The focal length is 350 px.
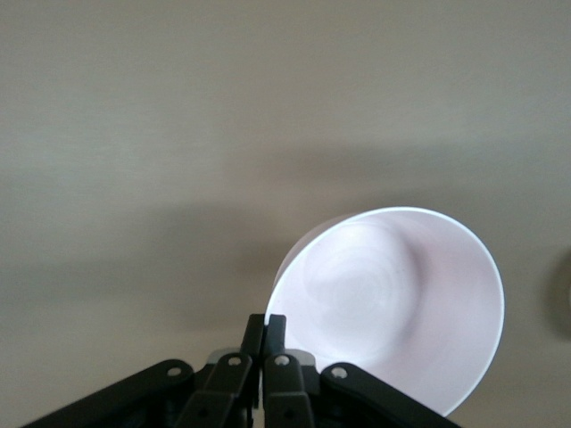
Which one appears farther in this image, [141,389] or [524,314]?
[524,314]

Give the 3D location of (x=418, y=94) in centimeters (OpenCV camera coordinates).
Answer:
(12.1, -11.5, 31.9)

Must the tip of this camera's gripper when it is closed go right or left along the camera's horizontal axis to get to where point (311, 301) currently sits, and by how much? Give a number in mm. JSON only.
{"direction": "right", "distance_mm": 24}

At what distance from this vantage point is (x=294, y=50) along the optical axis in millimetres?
299

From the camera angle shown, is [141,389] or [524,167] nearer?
[141,389]

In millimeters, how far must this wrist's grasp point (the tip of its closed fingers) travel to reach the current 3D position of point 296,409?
77

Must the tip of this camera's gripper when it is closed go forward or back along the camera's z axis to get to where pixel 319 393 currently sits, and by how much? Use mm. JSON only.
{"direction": "back", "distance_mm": 55}

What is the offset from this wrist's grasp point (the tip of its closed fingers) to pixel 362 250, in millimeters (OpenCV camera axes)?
(55, -43, 45)

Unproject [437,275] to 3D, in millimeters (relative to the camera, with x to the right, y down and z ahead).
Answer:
(85, 33, 197)

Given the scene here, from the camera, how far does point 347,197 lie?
326 mm

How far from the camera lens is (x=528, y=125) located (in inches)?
13.29

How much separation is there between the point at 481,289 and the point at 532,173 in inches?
9.46

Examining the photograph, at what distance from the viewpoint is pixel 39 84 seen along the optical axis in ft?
0.912

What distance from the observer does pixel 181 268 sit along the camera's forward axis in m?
0.316

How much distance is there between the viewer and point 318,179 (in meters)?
0.320

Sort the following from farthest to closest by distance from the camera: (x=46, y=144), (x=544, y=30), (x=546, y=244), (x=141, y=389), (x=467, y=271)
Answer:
(x=546, y=244), (x=544, y=30), (x=46, y=144), (x=467, y=271), (x=141, y=389)

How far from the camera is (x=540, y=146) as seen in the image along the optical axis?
34.3 centimetres

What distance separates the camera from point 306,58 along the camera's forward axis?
11.86 inches

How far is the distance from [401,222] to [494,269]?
0.053 meters

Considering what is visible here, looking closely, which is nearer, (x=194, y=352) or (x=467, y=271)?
(x=467, y=271)

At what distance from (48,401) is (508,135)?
1.665 feet

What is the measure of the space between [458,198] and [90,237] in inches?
13.61

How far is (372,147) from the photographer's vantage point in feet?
1.054

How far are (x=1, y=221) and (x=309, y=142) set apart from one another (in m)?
0.273

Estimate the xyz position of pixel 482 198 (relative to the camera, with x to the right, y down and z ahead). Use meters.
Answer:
(0.194, -0.019, 0.344)

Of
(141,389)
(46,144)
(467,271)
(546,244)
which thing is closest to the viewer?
(141,389)
